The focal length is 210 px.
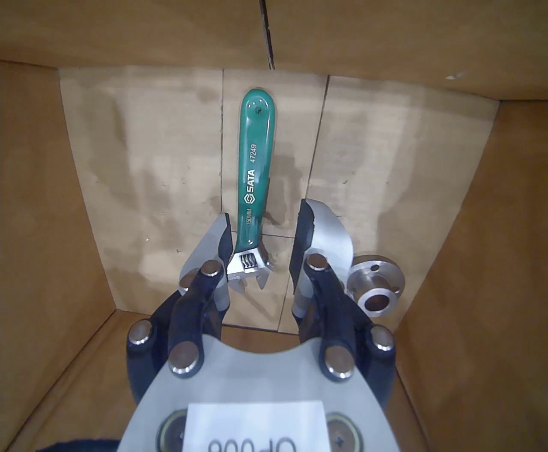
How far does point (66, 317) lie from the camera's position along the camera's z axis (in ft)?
0.510

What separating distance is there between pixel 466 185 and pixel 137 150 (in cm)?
23.1

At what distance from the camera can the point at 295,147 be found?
0.441ft

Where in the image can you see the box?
(472, 213)

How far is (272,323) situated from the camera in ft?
0.676

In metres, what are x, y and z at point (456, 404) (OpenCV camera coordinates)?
(0.126, 0.120, 0.115)

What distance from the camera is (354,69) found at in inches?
3.85

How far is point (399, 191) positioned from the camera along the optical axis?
139mm

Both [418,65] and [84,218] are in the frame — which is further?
[84,218]

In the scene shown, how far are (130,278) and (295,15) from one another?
0.227 meters

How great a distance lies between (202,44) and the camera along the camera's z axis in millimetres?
84

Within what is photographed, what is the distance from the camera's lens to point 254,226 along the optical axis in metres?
0.153

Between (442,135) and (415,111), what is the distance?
0.081 ft

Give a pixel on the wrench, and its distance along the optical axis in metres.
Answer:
(252, 170), 0.134 metres

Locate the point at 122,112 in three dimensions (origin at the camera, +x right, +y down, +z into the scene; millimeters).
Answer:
(-94, -72, 133)

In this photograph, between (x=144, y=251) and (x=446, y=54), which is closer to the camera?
(x=446, y=54)

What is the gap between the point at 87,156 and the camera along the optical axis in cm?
14.8

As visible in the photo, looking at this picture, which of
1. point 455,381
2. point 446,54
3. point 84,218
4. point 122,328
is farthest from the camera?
point 122,328

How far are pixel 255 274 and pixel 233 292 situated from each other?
0.131ft
